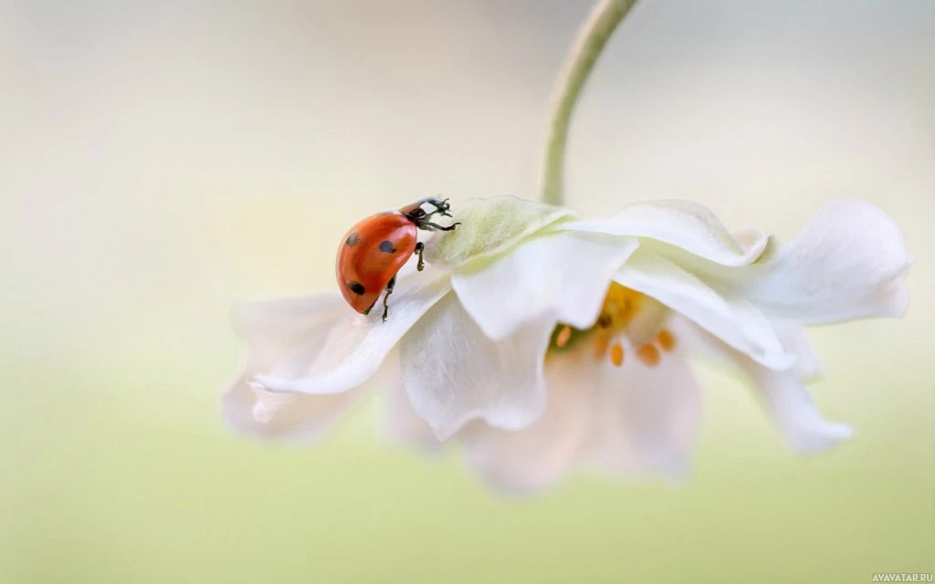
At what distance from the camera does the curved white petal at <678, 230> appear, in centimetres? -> I'd say 6.6 cm.
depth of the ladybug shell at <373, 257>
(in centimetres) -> 6.8 cm from the camera.
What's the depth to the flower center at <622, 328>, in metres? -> That's 0.078 m.
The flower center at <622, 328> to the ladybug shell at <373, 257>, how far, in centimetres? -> About 1.8 cm apart.
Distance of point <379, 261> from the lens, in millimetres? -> Approximately 68 mm.
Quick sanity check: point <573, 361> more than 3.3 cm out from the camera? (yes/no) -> yes
